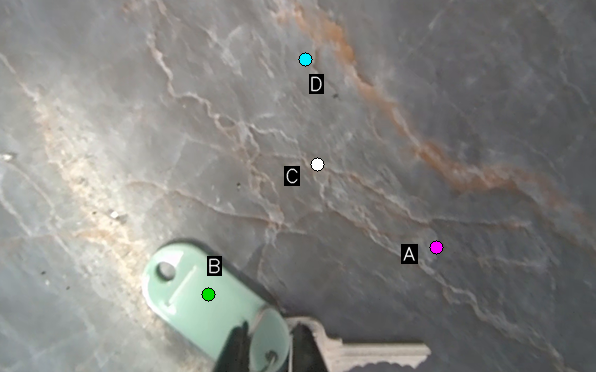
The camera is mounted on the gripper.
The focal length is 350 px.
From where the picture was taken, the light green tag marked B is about 108 mm away.
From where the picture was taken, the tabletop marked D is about 101 mm away.
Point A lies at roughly 117 mm from the camera.
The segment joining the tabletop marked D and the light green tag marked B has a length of 72 mm.
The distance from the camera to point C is 107 mm.
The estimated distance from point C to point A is 45 mm.
